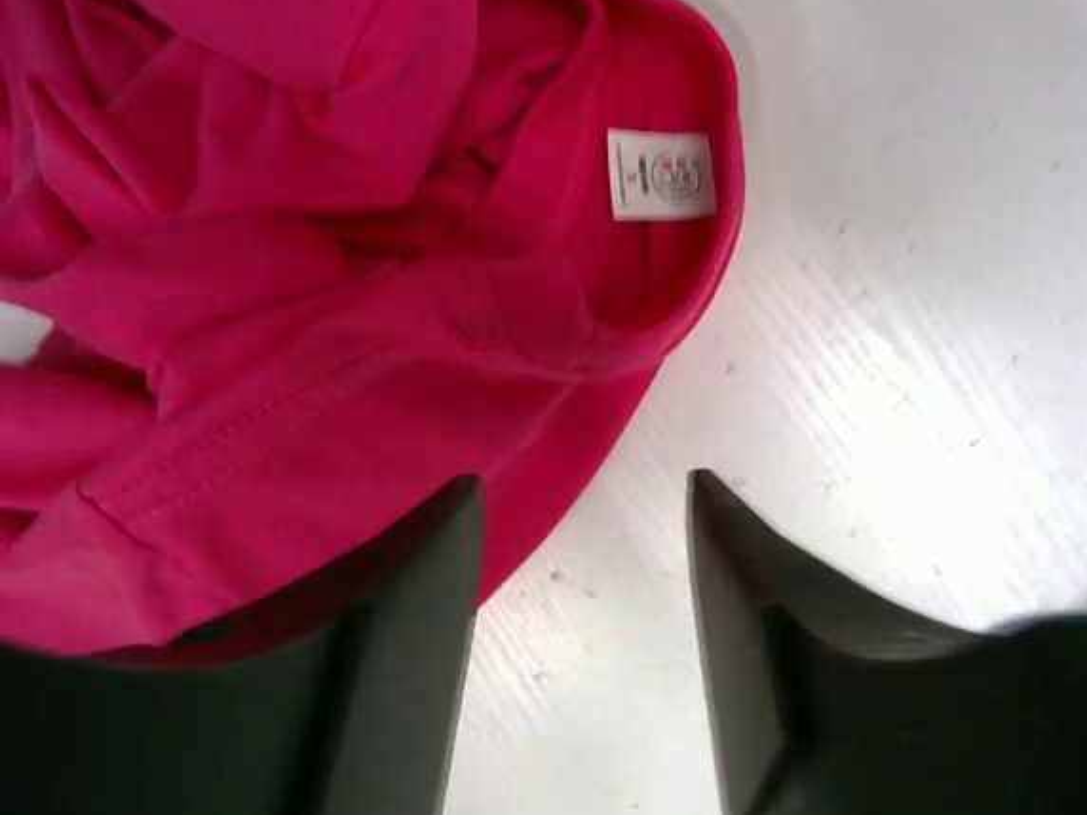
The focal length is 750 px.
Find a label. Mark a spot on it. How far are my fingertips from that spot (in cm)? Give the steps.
Where the fingertips would meet: pixel (585, 488), depth ≈ 14.9 cm
Label: pixel (660, 171), depth ≈ 21.3 cm
Ahead = object depth − fingertip depth = 21.3 − 14.9 = 6.4 cm
Right of the fingertips ≈ 1.9 cm
Down from the fingertips ≈ -8.1 cm
Straight-line distance = √(ahead² + right² + down²) = √(6.4² + 1.9² + (-8.1)²) = 10.5 cm
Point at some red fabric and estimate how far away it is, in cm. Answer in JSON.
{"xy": [318, 244], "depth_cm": 18.9}
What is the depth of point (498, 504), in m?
0.21
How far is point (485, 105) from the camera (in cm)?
20.7
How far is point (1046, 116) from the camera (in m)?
0.21
